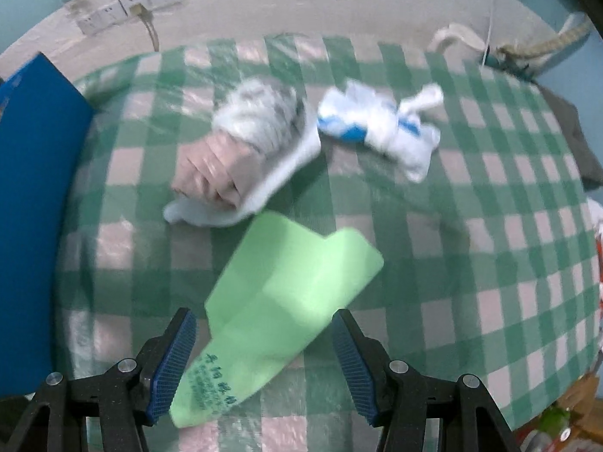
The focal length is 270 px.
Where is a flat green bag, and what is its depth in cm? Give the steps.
Position in the image: (288, 296)
Endpoints: (217, 280), (296, 356)
Size in the image = √((296 - 217)² + (356 - 280)²) = 110 px
True size ≈ 7.4 cm
Depth = focal length × true size / size in the image = 270 × 7.4 / 110 = 18.2 cm
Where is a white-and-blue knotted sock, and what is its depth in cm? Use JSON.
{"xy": [383, 126], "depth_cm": 16.1}
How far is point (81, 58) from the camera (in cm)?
58.4
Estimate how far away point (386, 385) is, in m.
0.07
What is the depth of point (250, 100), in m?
0.16
